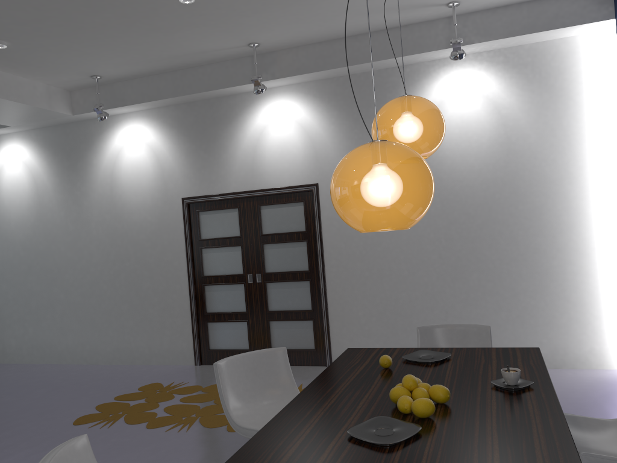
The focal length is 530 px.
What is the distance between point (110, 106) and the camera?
649cm

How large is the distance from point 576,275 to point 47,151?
662 centimetres

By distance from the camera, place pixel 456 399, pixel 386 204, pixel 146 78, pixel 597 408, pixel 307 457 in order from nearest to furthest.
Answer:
pixel 386 204, pixel 307 457, pixel 456 399, pixel 597 408, pixel 146 78

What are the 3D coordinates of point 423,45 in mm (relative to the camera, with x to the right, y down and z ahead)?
(1138, -1833, 5270)

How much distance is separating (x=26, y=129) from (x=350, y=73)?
14.9 ft

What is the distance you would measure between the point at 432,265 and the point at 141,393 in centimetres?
328

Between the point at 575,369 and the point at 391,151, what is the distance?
4.44m

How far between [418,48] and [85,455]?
4608 millimetres

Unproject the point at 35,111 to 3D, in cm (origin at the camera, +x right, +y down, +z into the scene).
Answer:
(-323, -142, 632)

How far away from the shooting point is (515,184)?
5315 millimetres

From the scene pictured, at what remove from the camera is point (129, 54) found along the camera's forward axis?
552 cm

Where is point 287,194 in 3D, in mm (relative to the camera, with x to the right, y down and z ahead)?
(-238, -425, 6122)

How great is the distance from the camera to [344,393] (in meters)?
2.47

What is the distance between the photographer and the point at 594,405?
4198mm

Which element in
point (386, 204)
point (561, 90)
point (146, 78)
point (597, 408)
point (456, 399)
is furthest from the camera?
point (146, 78)

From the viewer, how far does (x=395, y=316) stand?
5740mm

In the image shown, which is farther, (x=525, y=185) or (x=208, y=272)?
(x=208, y=272)

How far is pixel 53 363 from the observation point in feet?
23.8

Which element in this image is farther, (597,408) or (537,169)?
(537,169)

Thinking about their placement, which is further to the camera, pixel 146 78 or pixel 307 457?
pixel 146 78

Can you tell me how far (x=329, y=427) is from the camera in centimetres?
206

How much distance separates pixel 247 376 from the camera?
10.9 feet

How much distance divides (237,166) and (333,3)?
2.28 m
